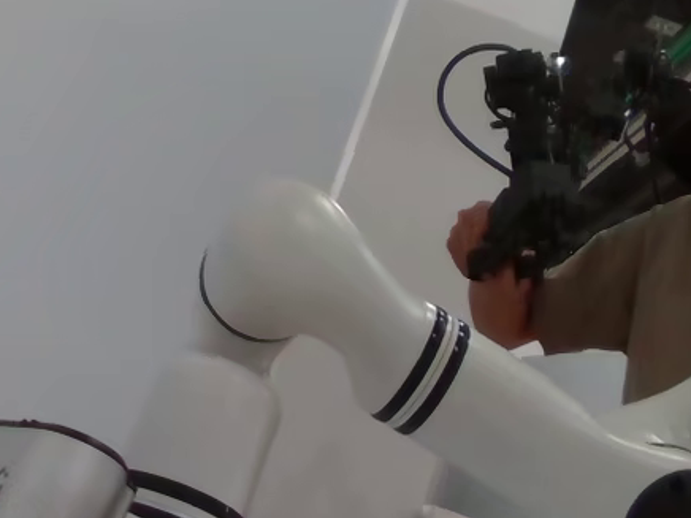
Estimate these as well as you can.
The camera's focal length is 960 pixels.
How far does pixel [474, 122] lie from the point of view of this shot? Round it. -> 2.1 metres from the camera.
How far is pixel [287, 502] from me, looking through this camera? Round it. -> Roughly 1.8 metres from the viewpoint.
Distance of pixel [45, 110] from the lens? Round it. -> Maybe 0.8 metres.
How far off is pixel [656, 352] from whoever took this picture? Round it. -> About 1.0 metres from the camera.
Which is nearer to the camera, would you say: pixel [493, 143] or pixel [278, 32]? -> Closer: pixel [278, 32]
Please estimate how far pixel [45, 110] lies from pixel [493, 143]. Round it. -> ~1.4 metres
